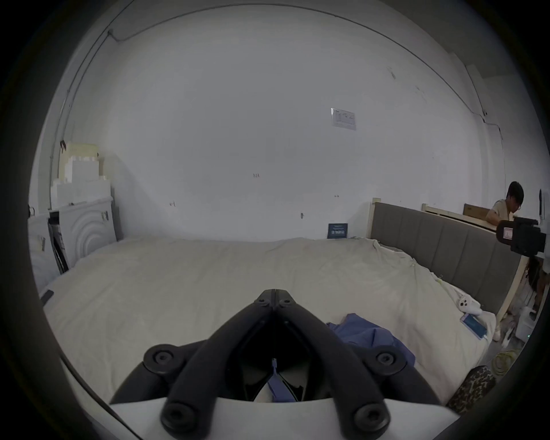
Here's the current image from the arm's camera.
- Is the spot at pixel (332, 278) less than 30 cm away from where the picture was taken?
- no
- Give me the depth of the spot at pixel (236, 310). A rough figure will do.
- ~46 cm
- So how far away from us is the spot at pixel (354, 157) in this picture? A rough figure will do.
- ~114 cm
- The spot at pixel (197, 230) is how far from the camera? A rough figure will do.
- ~112 cm
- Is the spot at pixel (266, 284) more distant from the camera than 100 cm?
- no
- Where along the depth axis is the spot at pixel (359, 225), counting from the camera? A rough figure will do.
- ~126 cm
